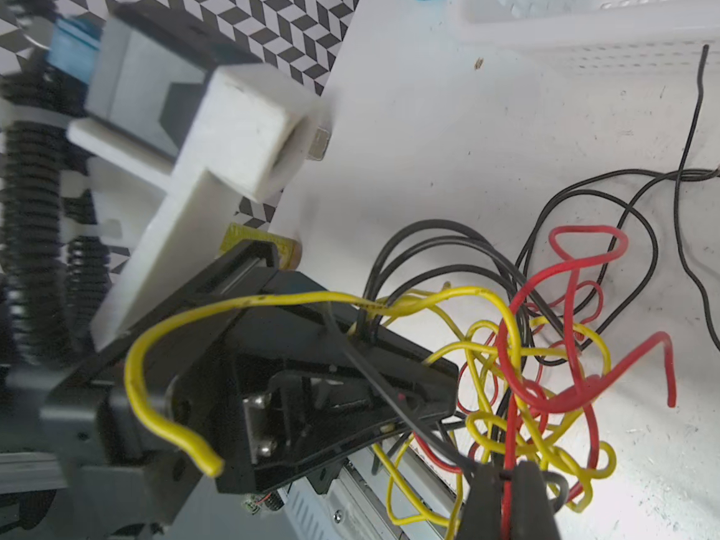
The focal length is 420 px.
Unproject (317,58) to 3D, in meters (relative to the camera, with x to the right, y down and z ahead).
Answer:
(-0.060, -0.318, 0.701)

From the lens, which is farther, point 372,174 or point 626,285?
point 372,174

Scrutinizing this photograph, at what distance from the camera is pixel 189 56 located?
0.431 feet

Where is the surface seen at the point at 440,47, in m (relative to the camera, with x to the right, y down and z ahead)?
(0.092, -0.240, 0.463)

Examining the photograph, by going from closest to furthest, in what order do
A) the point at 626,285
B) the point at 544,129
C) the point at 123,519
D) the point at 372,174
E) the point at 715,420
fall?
1. the point at 123,519
2. the point at 715,420
3. the point at 626,285
4. the point at 544,129
5. the point at 372,174

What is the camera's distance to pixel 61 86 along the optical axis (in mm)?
148

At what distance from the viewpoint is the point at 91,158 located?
0.158 meters

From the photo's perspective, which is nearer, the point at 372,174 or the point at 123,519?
the point at 123,519

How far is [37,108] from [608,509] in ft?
0.977

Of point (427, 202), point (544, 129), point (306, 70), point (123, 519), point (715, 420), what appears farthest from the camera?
point (306, 70)

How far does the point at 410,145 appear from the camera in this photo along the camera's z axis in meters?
0.466

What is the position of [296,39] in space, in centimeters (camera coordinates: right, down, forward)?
(-8.8, -33.4, 68.4)

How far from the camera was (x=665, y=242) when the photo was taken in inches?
8.72

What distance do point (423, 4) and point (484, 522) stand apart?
1.902ft

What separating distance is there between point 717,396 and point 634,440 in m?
0.054

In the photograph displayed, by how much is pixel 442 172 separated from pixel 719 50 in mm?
257

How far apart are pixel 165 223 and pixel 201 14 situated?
595mm

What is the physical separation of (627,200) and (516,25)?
132mm

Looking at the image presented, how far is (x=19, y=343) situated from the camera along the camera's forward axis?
0.154 meters

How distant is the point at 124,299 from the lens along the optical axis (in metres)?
0.160

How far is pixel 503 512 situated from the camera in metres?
0.074

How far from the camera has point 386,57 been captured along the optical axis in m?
0.565

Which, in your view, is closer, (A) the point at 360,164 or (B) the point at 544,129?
(B) the point at 544,129
